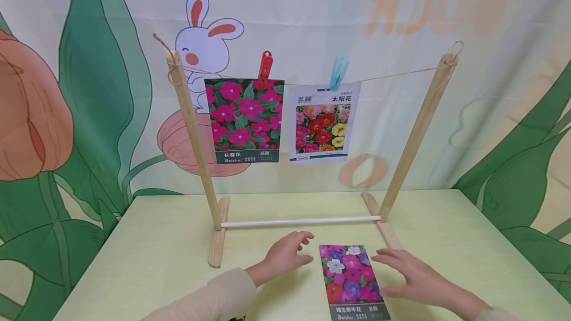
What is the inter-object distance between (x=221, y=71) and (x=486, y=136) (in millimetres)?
686

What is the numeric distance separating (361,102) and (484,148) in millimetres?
391

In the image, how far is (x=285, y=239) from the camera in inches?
18.39

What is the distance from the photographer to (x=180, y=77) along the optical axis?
332 millimetres

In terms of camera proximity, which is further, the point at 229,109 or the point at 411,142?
the point at 411,142

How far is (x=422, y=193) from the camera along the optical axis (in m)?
0.753

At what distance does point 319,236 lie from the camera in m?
0.595

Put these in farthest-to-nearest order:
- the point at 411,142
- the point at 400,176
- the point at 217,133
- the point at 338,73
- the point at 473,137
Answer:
the point at 473,137, the point at 400,176, the point at 411,142, the point at 217,133, the point at 338,73

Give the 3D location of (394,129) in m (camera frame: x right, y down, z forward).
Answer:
(0.265, -0.086, 0.614)

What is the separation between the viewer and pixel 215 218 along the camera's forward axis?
54.9 cm

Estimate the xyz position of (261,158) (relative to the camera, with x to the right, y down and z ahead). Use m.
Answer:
(-0.055, -0.001, 0.438)

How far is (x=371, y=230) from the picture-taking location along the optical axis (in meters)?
0.614

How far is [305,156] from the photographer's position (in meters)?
0.452

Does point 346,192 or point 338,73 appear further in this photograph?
point 346,192

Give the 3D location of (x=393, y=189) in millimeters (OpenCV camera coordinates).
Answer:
(239, 79, 561)

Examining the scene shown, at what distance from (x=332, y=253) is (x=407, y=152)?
0.306 metres

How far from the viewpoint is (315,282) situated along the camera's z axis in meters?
0.503

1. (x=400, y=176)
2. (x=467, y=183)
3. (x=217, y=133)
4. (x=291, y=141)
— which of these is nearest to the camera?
(x=217, y=133)

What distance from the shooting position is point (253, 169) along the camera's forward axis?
0.693 metres

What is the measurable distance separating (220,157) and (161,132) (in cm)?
22.8

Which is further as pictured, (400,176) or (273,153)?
(400,176)

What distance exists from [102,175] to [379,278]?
2.277 ft

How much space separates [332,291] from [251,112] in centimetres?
42.6
